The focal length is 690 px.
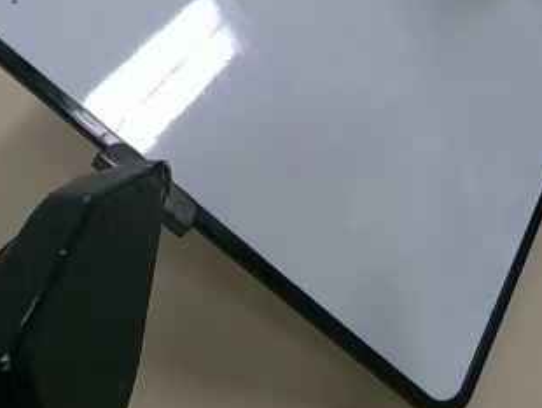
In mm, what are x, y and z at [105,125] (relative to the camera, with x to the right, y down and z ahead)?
(-47, -23, 201)

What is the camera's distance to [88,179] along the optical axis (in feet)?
0.29

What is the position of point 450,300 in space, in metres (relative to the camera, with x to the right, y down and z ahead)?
(0.061, 0.032, 0.230)

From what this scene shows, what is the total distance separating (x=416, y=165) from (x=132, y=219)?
16.7cm

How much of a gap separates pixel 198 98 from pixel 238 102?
1.3cm

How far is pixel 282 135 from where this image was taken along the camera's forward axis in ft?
0.73

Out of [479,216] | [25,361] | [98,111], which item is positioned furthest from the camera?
[479,216]

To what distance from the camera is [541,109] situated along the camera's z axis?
273 millimetres

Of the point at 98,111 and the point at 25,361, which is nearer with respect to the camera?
the point at 25,361

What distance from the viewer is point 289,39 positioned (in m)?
0.23

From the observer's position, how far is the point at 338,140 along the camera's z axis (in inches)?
9.10

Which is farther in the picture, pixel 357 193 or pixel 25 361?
pixel 357 193

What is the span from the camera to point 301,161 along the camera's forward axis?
223 millimetres

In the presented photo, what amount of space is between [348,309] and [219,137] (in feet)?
0.22

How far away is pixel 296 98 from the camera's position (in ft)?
0.75

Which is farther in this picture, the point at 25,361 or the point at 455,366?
the point at 455,366

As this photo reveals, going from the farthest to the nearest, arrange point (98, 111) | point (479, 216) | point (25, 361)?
1. point (479, 216)
2. point (98, 111)
3. point (25, 361)

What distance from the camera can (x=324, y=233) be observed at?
22.0cm

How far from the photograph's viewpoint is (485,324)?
0.759 ft

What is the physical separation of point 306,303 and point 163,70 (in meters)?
0.08

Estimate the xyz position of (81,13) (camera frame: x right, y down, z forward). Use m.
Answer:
(-0.057, -0.058, 0.206)

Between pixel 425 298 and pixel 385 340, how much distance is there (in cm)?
2.1

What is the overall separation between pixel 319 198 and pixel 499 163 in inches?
3.18
